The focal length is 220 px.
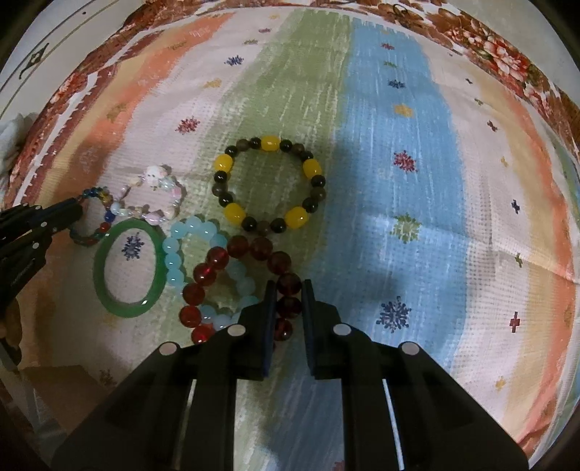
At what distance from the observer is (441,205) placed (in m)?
0.144

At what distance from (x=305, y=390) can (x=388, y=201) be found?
0.451 feet

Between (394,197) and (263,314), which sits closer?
(263,314)

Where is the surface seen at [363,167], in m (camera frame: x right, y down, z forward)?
(0.055, -0.050, 0.155)

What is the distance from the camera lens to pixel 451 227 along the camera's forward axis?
5.43 inches

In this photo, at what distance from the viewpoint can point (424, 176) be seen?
15.1 centimetres

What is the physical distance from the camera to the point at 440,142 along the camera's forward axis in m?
0.161

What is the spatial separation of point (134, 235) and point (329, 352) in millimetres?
157

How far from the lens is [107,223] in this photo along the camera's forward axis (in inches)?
5.71

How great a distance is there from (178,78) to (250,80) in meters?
0.101

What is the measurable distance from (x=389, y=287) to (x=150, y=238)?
170 millimetres

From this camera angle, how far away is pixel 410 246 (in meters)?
0.136

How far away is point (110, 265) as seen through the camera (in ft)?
0.442

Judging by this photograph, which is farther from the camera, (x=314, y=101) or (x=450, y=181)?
(x=314, y=101)

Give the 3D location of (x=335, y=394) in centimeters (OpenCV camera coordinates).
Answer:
(2.8, 9.9, 10.9)

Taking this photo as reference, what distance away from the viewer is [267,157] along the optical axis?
0.522 feet

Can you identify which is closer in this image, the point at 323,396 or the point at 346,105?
the point at 323,396
